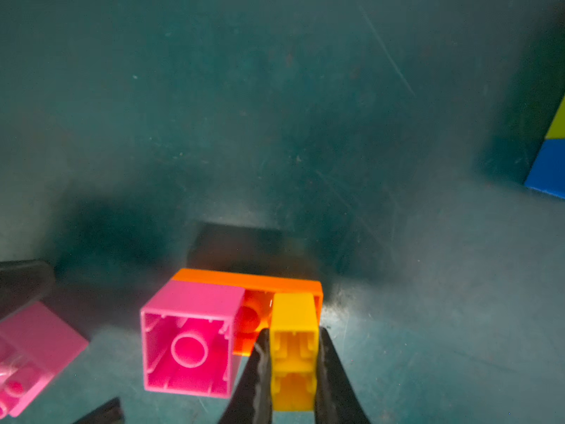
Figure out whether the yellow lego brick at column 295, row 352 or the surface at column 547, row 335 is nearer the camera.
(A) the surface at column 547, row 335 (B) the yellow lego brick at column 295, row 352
(B)

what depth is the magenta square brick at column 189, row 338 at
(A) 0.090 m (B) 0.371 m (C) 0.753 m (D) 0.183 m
(A)

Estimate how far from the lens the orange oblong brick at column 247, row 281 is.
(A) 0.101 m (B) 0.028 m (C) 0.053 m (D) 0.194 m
(A)

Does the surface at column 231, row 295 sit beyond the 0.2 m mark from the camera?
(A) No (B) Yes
(A)

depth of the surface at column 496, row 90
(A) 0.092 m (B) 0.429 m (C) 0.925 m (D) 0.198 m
(A)

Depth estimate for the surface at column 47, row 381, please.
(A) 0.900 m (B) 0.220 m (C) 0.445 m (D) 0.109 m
(D)

